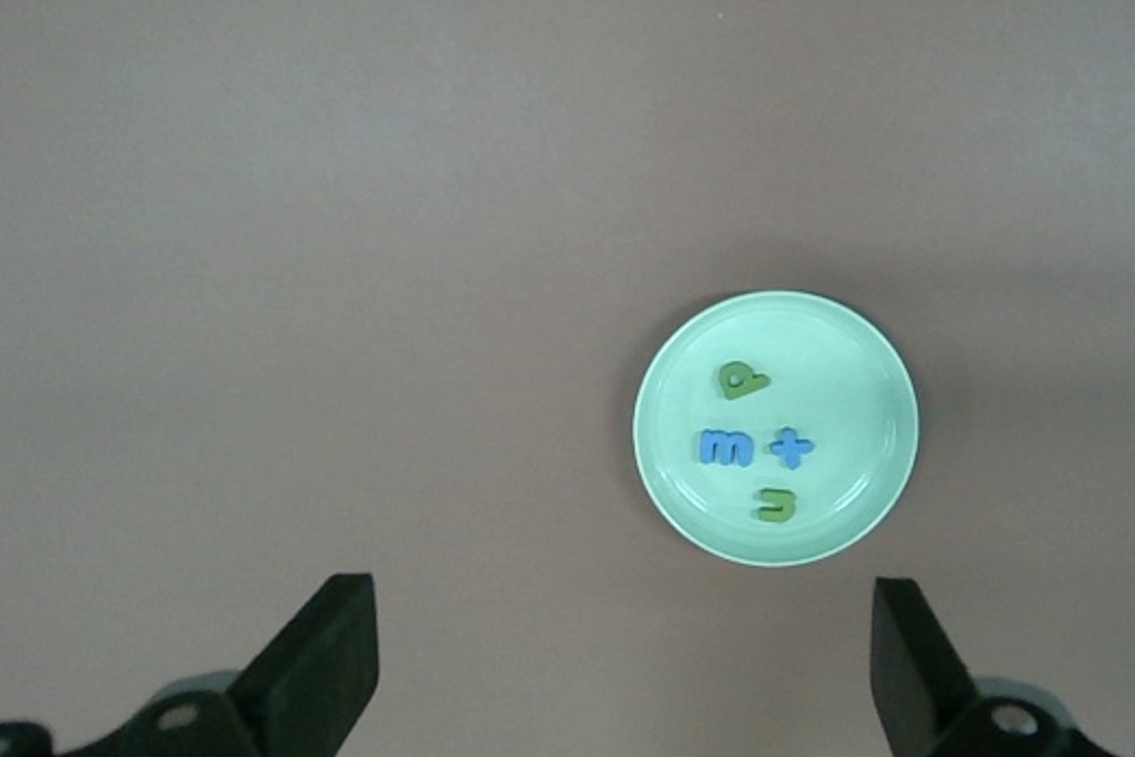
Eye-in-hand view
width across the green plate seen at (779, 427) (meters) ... 0.20
